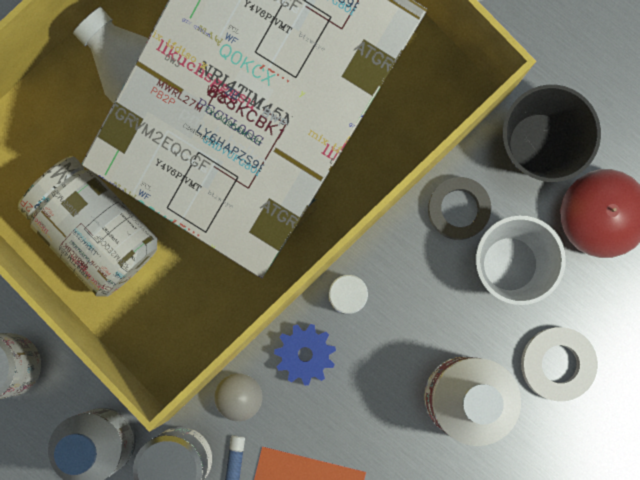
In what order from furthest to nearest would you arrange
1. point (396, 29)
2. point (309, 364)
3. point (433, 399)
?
point (309, 364) → point (433, 399) → point (396, 29)

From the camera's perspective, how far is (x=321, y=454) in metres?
1.43

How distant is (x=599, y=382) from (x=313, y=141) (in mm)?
350

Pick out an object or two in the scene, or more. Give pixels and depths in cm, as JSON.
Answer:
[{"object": "jar", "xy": [87, 226], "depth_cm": 137.3}, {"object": "ball", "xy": [238, 397], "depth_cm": 139.7}]

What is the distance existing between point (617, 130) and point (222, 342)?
14.95 inches

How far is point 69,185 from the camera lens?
1377 millimetres

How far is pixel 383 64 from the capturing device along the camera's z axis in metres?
1.24

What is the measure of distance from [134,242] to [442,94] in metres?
0.29

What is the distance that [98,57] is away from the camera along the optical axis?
4.397ft

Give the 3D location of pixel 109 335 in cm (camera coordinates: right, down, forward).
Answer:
(-17.7, 8.0, 143.6)

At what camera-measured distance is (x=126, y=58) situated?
52.27 inches

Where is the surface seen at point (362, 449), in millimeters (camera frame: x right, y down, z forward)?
(36, 176, 1435)

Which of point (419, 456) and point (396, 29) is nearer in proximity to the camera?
point (396, 29)

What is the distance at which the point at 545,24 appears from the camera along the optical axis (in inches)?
57.31

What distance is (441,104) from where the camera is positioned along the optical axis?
4.752 feet

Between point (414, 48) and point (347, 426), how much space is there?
32.5cm

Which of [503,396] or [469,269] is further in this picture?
[469,269]

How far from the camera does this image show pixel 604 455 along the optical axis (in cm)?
143.5
